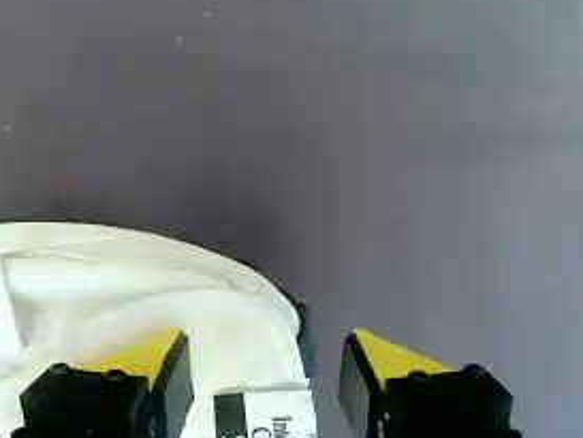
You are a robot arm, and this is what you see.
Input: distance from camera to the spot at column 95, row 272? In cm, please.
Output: ~11.4 centimeters
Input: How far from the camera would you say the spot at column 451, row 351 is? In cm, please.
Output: ~24.9 centimeters
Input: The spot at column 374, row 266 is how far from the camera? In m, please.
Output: ~0.217 meters
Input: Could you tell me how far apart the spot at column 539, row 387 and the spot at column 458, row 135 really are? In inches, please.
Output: ~8.9 inches
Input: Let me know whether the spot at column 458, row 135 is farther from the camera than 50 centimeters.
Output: no
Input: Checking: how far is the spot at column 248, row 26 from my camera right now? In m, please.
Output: ~0.182 meters
